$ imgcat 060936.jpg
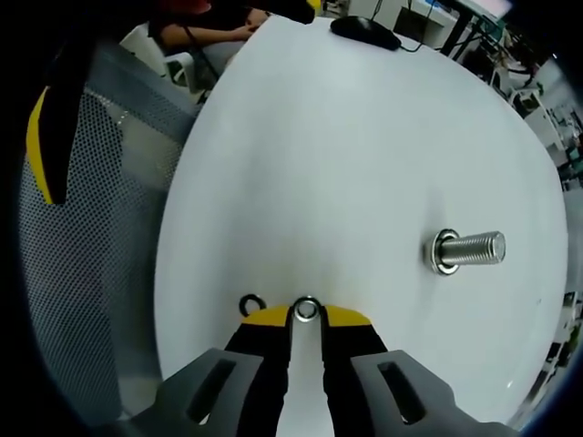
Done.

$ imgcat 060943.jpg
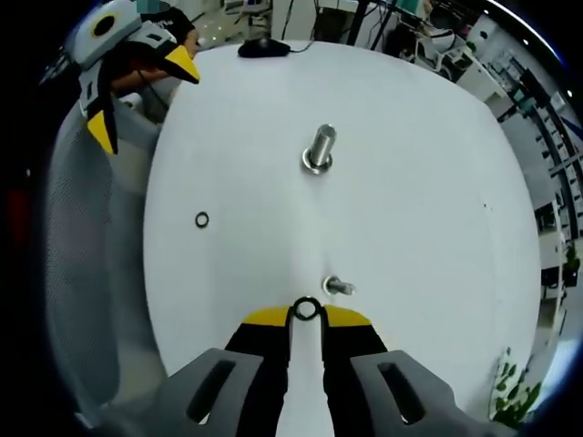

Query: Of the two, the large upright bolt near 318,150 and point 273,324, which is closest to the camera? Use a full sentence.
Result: Between the large upright bolt near 318,150 and point 273,324, the one closer to the camera is point 273,324.
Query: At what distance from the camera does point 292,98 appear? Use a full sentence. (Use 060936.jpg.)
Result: Along the camera's viewing axis, point 292,98 is 15.4 cm out.
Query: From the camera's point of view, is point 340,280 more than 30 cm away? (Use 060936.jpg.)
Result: no
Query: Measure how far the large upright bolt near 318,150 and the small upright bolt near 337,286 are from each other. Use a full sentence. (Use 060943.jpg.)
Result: The distance of the large upright bolt near 318,150 from the small upright bolt near 337,286 is about 13.6 cm.
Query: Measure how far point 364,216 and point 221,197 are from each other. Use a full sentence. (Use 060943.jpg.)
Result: Point 364,216 and point 221,197 are 16.9 cm apart.
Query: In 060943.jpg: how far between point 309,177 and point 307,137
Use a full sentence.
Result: The straight-line distance between point 309,177 and point 307,137 is 6.3 cm.
